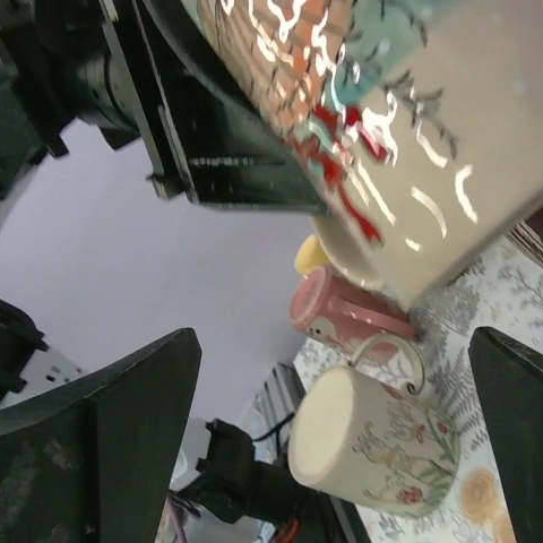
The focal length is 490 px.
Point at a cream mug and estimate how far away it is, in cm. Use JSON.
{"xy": [373, 441], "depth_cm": 37.2}
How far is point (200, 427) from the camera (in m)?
0.542
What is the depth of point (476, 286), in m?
0.497
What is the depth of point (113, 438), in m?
0.093
